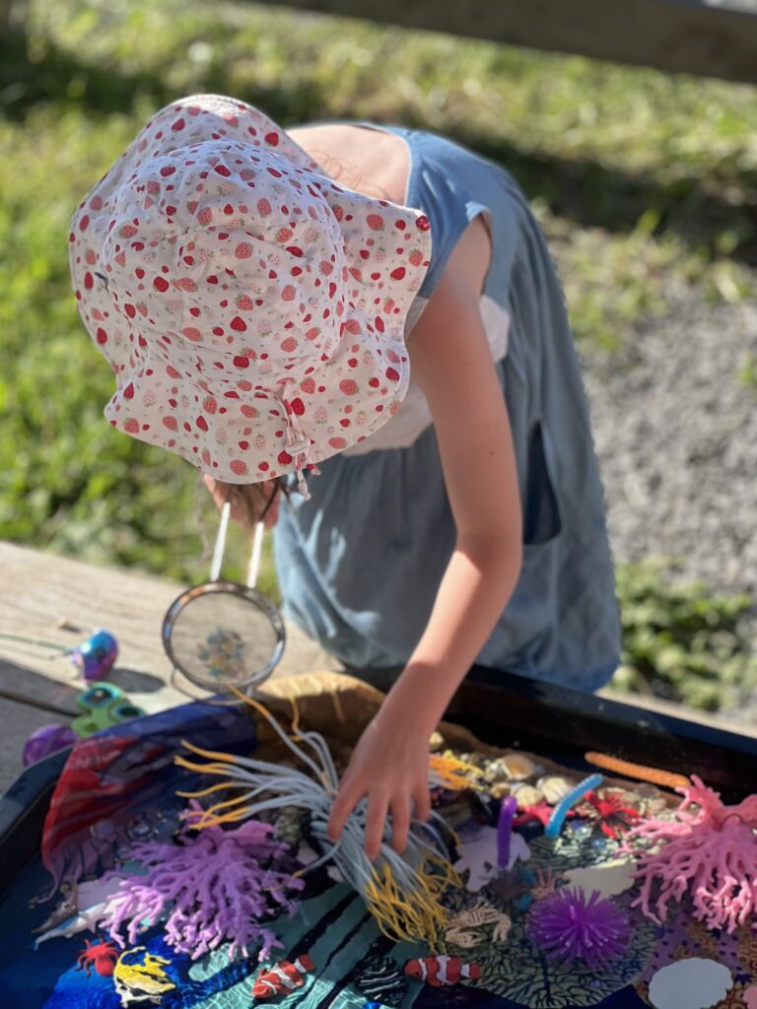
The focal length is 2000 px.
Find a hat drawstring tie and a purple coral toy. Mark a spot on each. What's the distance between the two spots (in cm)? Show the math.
Hat drawstring tie: at (297, 445), depth ≈ 149.4 cm
Purple coral toy: at (208, 890), depth ≈ 161.7 cm
Offset across the image ≈ 36.4 cm
Depth offset = 161.7 - 149.4 = 12.3 cm
Straight-line distance = sqrt(offset across the image^2 + depth offset^2) = sqrt(36.4^2 + 12.3^2) = 38.4 cm
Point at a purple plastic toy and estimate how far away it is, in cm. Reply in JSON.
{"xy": [579, 927], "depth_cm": 158.3}
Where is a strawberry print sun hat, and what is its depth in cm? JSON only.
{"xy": [245, 295], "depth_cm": 141.5}
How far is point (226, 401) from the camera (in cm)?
148.8
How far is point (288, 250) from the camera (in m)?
1.425
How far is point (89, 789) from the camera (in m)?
1.671
